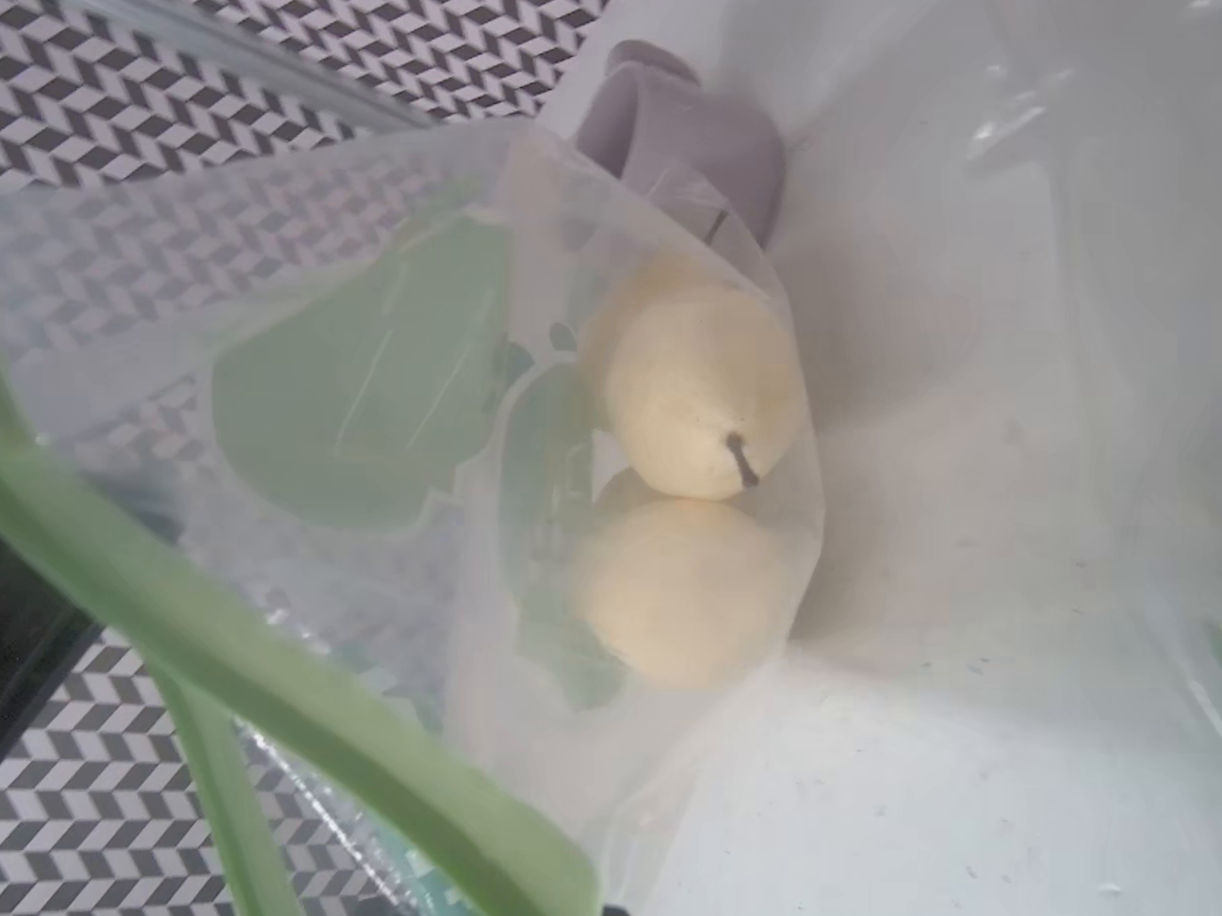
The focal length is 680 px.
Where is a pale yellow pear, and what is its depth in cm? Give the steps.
Position in the image: (689, 587)
Edges: (636, 670), (736, 510)
Span in pixels = √((736 − 636)² + (670 − 510)²) = 189 px
Actual span ≈ 6.2 cm
Depth = focal length × actual span ÷ span in pixels = 680 × 6.2 ÷ 189 = 22.3 cm
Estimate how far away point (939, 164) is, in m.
0.246
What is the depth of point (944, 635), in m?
0.228
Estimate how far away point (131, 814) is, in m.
0.631
